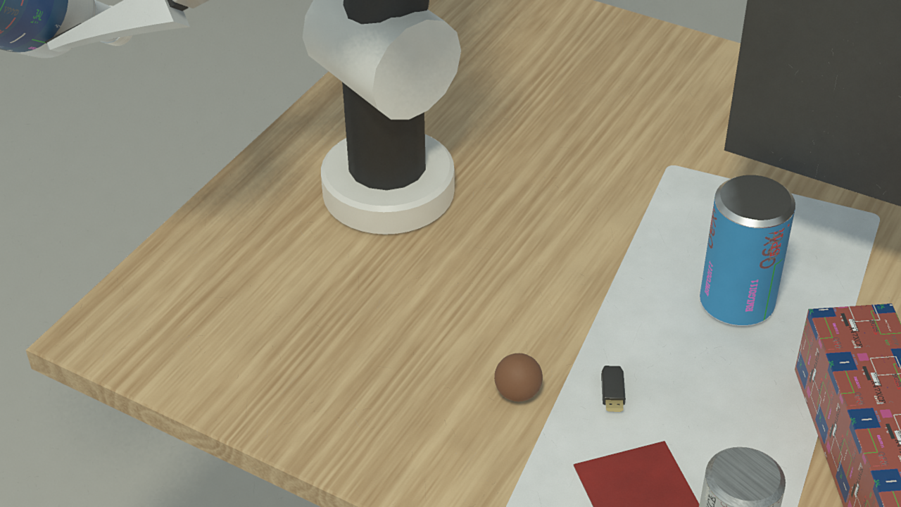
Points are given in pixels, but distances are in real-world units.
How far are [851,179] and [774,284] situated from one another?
10.8cm

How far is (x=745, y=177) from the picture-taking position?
1.191 metres

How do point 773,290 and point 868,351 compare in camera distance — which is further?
point 773,290

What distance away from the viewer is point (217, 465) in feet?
6.995

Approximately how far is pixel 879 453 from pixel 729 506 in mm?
166

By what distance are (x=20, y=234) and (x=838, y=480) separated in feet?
5.865

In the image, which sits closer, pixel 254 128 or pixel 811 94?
pixel 811 94

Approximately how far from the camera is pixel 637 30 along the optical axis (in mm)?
1575

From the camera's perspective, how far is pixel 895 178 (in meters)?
1.159

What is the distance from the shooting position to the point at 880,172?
1162 mm

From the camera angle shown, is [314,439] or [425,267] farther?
[425,267]

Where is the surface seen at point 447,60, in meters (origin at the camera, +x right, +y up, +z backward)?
(-0.003, 0.169, -1.244)

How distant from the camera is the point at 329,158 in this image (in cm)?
135.8

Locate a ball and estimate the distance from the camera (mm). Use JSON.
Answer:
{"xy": [518, 377], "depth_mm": 1148}

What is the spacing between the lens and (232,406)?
46.22 inches

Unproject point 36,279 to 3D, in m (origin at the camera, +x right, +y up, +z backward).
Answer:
(-0.710, -0.044, -2.435)

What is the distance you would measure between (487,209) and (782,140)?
11.70 inches

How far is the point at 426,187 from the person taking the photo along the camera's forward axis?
1325 millimetres
